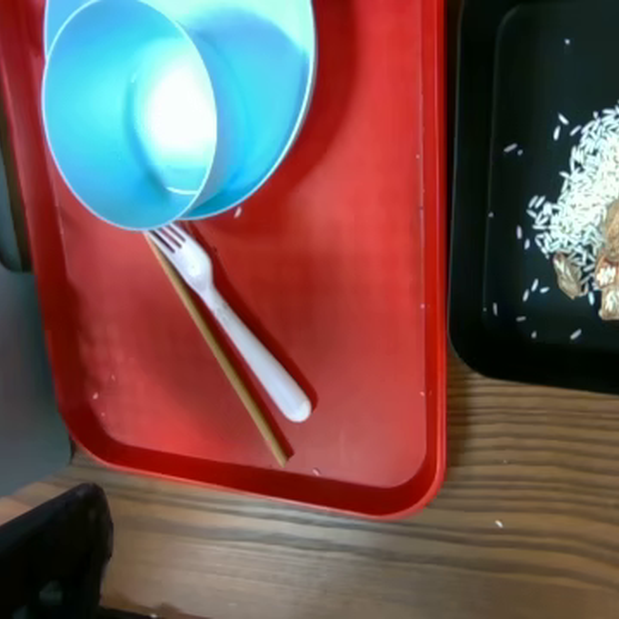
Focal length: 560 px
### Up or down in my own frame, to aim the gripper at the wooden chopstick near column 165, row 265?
You'd move down.

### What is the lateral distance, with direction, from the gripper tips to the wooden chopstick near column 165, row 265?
14.1 centimeters to the left, roughly.

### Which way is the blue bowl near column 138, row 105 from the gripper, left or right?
Looks like left.

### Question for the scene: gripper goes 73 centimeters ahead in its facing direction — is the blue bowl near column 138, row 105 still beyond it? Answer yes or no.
no

